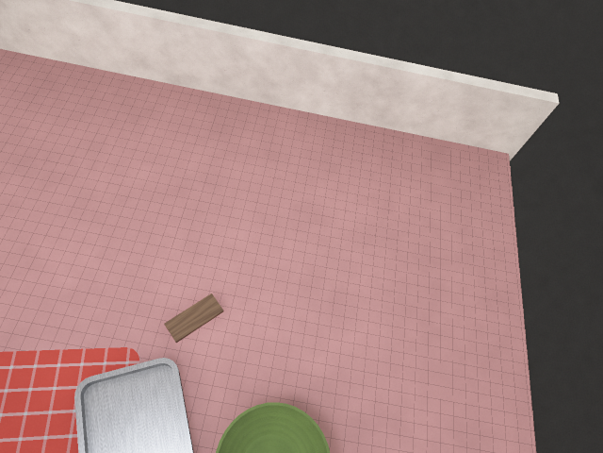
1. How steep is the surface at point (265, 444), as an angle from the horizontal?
2°.
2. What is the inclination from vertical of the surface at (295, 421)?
31°.
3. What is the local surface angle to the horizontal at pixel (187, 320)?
0°.
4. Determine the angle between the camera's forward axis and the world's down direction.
30°.
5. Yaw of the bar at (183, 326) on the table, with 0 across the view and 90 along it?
38°.
